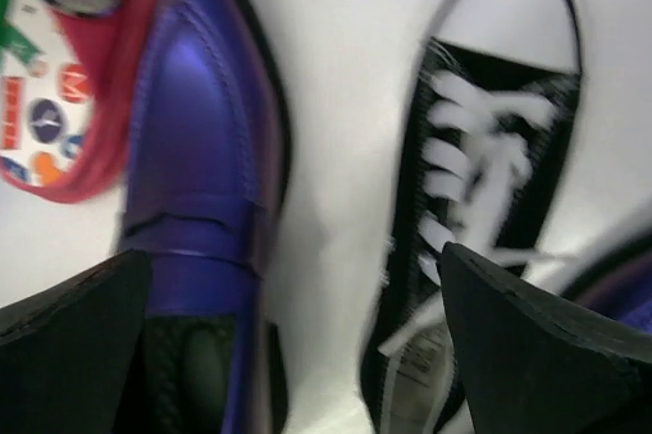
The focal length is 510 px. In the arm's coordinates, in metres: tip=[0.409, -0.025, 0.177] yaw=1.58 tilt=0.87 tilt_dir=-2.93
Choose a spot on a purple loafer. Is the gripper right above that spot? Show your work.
Purple loafer: pixel (200, 177)
Spot straight below the gripper: (364, 219)
Gap right in the image ≈ -0.069 m
Gap up in the image ≈ 0.026 m
Image right, in the arm's axes = (cos(yaw), sin(yaw)) = (cos(1.58), sin(1.58)) = (-0.009, 1.000)
Image up, in the arm's axes = (-sin(yaw), cos(yaw)) = (-1.000, -0.009)
Move = gap right × image right + gap up × image up = -0.069 × (-0.009, 1.000) + 0.026 × (-1.000, -0.009) = (-0.025, -0.069) m
Target = tip + move = (0.409, -0.025) + (-0.025, -0.069) = (0.384, -0.094) m
Length of the move = √((-0.025)² + (-0.069)²) = 0.073 m
Lined up (within 0.02 m)? 0.073 ≥ 0.02, so no
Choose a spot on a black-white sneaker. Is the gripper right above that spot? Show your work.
Black-white sneaker: pixel (488, 191)
Spot straight below the gripper: (364, 219)
Gap right in the image ≈ 0.061 m
Gap up in the image ≈ 0.017 m
Image right, in the arm's axes = (cos(yaw), sin(yaw)) = (cos(1.58), sin(1.58)) = (-0.009, 1.000)
Image up, in the arm's axes = (-sin(yaw), cos(yaw)) = (-1.000, -0.009)
Move = gap right × image right + gap up × image up = 0.061 × (-0.009, 1.000) + 0.017 × (-1.000, -0.009) = (-0.018, 0.061) m
Target = tip + move = (0.409, -0.025) + (-0.018, 0.061) = (0.391, 0.036) m
Length of the move = √((-0.018)² + 0.061²) = 0.064 m
Lined up (within 0.02 m)? 0.064 ≥ 0.02, so no
